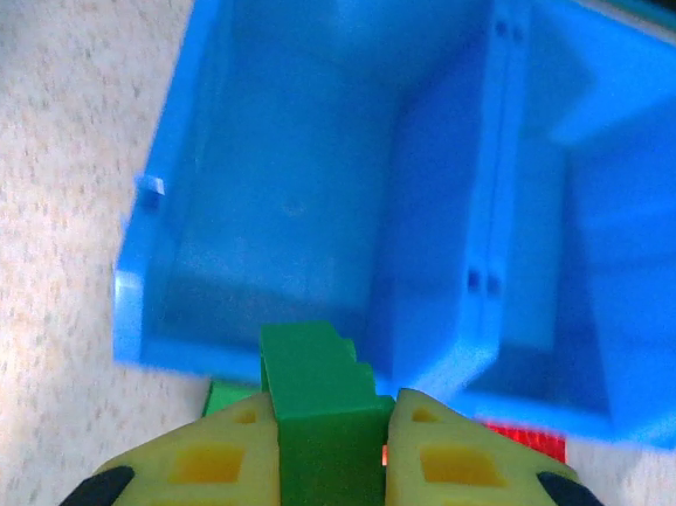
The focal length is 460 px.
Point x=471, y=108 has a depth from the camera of 236 millimeters.
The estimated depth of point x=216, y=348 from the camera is 223 millimeters.
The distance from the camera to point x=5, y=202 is 251 millimeters.
